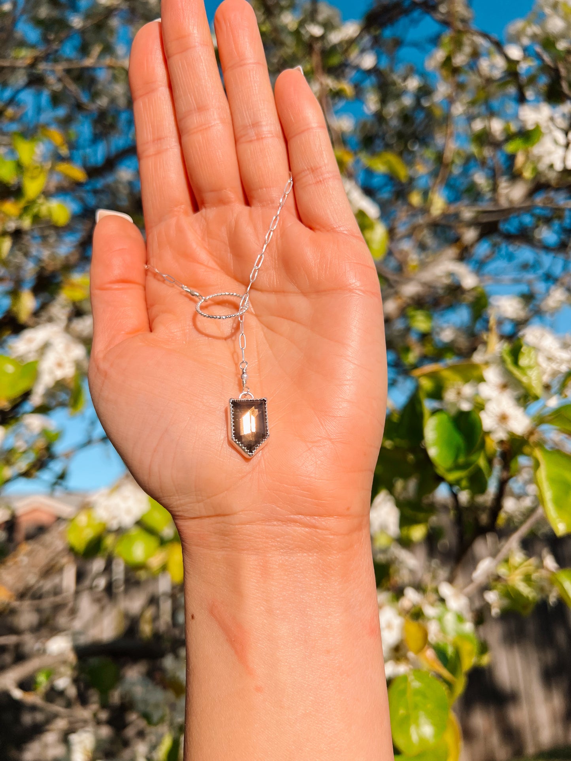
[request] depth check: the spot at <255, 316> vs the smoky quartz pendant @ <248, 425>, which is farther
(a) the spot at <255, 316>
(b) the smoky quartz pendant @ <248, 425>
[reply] a
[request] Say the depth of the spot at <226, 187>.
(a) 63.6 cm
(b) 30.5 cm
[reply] b
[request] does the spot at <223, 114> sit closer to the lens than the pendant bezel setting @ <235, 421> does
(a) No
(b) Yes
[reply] a
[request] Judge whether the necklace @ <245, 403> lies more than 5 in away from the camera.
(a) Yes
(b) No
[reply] a
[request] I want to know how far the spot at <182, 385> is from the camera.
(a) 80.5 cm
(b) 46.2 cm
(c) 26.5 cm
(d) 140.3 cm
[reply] c
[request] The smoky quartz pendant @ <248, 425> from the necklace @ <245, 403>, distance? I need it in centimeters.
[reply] 0.9 cm
